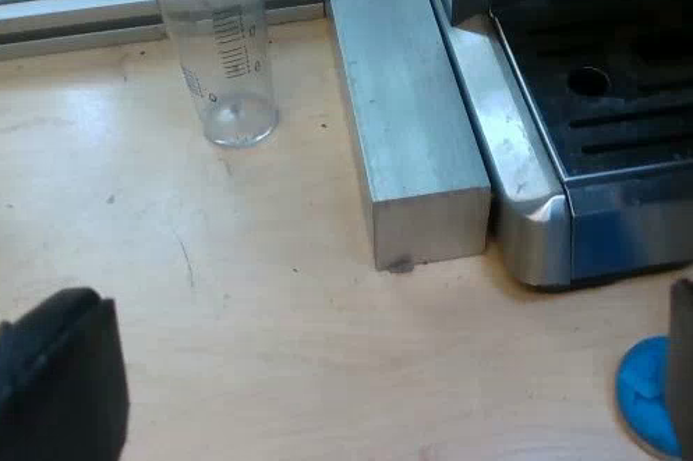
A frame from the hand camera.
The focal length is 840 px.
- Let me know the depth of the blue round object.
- 331mm
